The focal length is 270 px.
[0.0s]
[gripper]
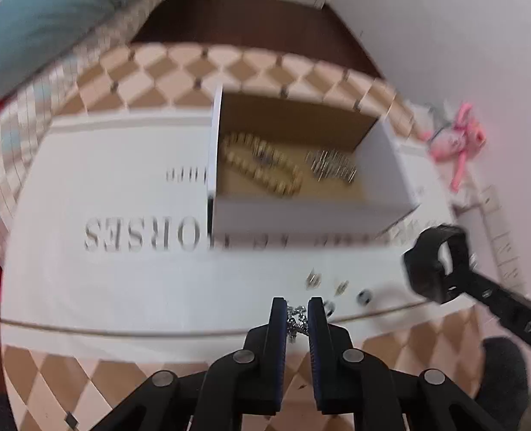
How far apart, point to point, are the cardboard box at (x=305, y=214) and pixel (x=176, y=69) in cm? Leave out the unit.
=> 29.3
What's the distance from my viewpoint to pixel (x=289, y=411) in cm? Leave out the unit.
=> 17.6
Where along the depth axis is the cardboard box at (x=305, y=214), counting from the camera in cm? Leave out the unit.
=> 20.6
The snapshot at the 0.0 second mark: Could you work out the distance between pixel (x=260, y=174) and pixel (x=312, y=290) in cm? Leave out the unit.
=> 12.4
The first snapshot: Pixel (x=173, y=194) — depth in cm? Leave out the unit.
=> 24.3
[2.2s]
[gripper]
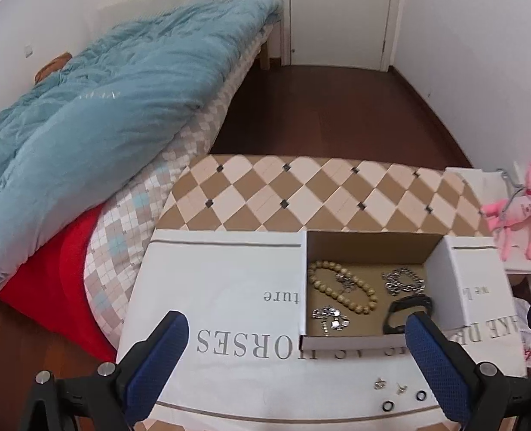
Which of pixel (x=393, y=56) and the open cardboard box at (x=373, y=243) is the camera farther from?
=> pixel (x=393, y=56)
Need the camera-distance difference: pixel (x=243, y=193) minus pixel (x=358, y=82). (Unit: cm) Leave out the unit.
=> -130.6
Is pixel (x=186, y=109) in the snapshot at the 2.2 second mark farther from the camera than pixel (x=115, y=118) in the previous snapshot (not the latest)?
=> yep
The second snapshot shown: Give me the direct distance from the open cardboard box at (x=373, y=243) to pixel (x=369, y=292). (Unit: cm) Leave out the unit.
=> 6.2
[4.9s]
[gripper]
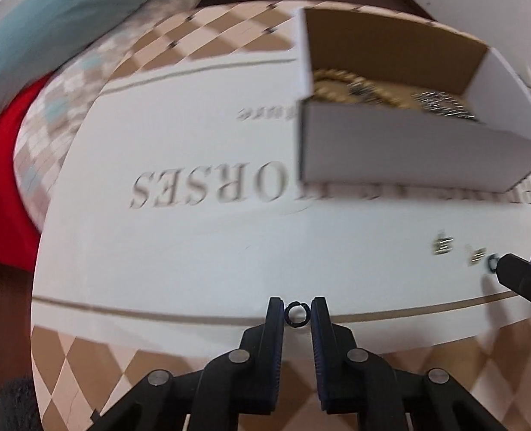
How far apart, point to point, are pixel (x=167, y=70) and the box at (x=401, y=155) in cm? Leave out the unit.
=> 24.9
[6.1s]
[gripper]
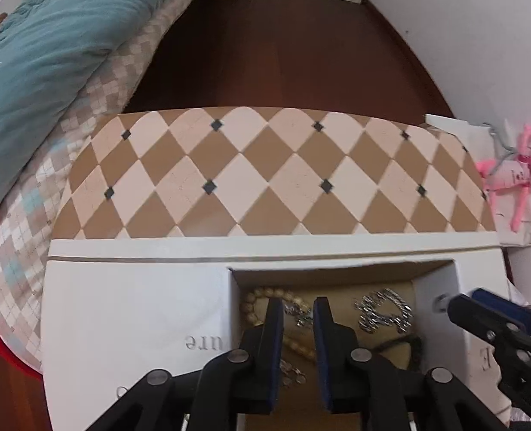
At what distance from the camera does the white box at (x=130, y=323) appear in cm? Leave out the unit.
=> 21.0
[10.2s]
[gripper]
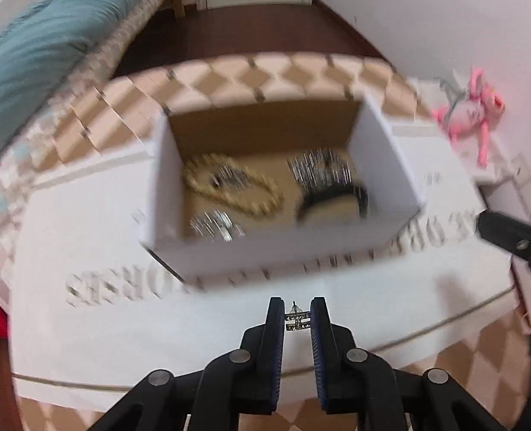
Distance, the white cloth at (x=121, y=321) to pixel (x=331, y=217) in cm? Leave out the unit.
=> 20.2
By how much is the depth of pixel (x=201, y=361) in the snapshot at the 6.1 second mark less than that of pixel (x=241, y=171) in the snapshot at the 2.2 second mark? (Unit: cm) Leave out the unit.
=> 26.5
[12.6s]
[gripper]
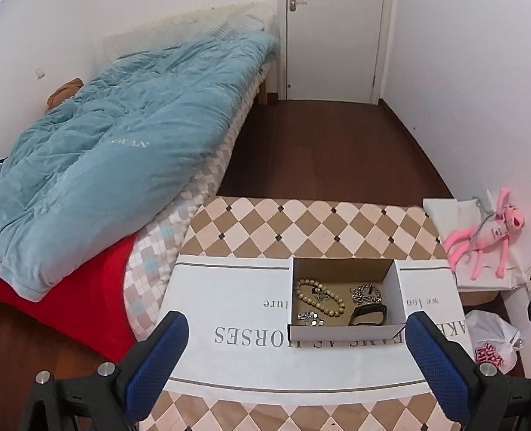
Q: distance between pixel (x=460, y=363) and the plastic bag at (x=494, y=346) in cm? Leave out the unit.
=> 86.4
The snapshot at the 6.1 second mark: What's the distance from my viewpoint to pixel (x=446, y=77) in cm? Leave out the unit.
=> 86.6
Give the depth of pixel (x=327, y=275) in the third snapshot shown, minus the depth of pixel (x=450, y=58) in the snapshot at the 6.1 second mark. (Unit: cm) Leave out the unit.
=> -66.1
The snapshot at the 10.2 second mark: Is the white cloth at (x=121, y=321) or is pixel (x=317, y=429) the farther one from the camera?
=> white cloth at (x=121, y=321)
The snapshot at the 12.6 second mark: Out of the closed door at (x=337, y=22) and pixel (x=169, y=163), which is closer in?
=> pixel (x=169, y=163)
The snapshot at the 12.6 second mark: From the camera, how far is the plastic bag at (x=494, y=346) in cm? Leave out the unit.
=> 51.3
